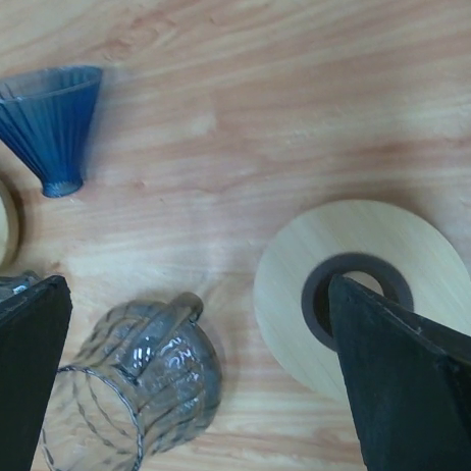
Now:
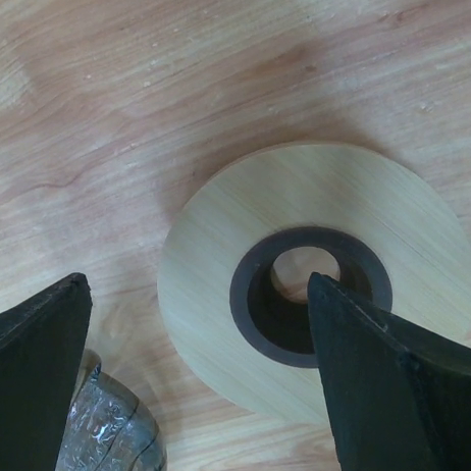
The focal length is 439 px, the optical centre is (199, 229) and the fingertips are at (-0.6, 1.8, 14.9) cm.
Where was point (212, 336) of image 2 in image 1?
[283, 314]
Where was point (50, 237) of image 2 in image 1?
[193, 223]
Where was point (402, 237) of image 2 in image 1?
[429, 279]
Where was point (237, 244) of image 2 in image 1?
[318, 254]
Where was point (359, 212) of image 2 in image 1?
[404, 255]
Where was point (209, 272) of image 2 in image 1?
[295, 269]
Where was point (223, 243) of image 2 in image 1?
[309, 251]
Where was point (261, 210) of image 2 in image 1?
[339, 236]
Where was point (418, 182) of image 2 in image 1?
[449, 248]
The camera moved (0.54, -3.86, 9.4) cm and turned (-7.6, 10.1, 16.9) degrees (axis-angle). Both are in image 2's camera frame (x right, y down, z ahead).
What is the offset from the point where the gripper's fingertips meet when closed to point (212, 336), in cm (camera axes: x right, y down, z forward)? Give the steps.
Match in image 1: (283, 314)
Lens distortion: small
Without the rotation = (283, 314) rotated by (7.6, -10.1, -16.9) degrees = (217, 238)
Disparity in y = 238 - 336 = -98 px
Pixels from centre = 238 - 229 = 9 px
Depth = (focal length · move down - pixels from centre · move ahead) / disparity = (439 · (-3.86) - 9 · 9.4) / (-98) = (-1694.54 - 84.6) / (-98) = -1779.14 / (-98) = 18.2 cm
Right of the camera = (x - centre x) · depth / focal length = (212 - 199) · 18.2 / 439 = 0.5 cm
Down from the camera = (y - centre y) · depth / focal length = (336 - 229) · 18.2 / 439 = 4.4 cm
From the fingertips = (right, down, depth) - fingertips = (0.5, 4.4, 18.2) - (-0.6, 1.8, 14.9) = (1.1, 2.6, 3.3) cm
Would the fingertips close on that exact spot? no
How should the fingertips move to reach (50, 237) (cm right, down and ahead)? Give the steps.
Match in image 1: (193, 223)
Lens distortion: small
Without the rotation = (193, 223) rotated by (7.6, -10.1, -16.9) degrees = (105, 178)
Disparity in y = 178 - 237 = -59 px
Pixels from centre = 178 - 229 = -51 px
Depth = (focal length · move down - pixels from centre · move ahead) / disparity = (439 · (-3.86) - (-51) · 9.4) / (-59) = (-1694.54 - (-479.4)) / (-59) = -1215.14 / (-59) = 20.6 cm
Right of the camera = (x - centre x) · depth / focal length = (50 - 199) · 20.6 / 439 = -7.0 cm
Down from the camera = (y - centre y) · depth / focal length = (237 - 229) · 20.6 / 439 = 0.4 cm
From the fingertips = (right, down, depth) - fingertips = (-7.0, 0.4, 20.6) - (-0.6, 1.8, 14.9) = (-6.4, -1.4, 5.7) cm
Would the fingertips close on that exact spot? no
